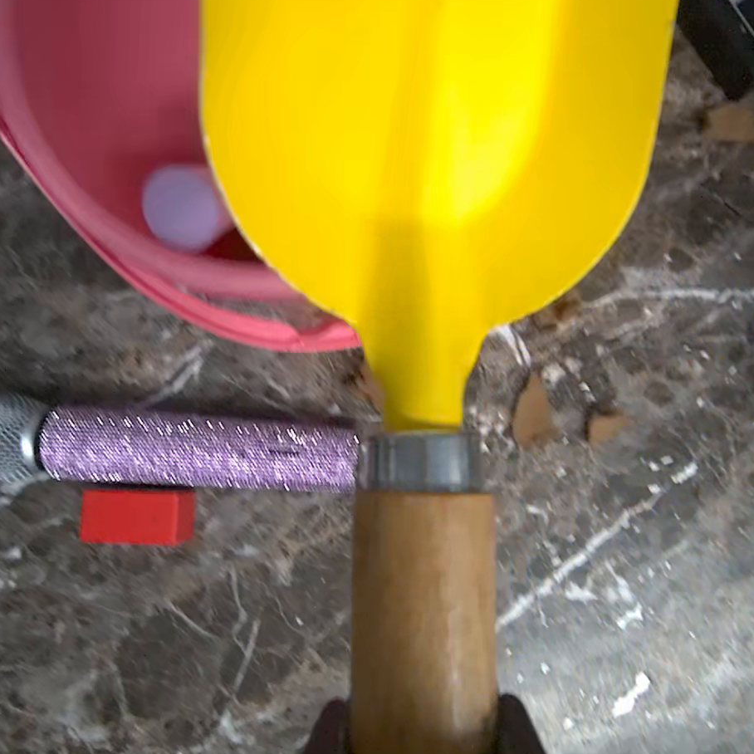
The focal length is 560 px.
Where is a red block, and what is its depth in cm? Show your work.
Location: (149, 517)
Opposite edges: (81, 517), (193, 517)
Span in the image = 193 - 81 = 112 px
Real span: about 6.3 cm
Depth = focal length * real span / span in the image = 560 * 6.3 / 112 = 31.5 cm
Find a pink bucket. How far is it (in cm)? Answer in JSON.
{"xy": [83, 92], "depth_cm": 22.4}
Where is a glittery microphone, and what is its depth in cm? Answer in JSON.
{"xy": [17, 438], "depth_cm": 31.8}
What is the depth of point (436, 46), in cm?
8.9
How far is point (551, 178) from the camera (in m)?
0.093
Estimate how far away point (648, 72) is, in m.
0.086
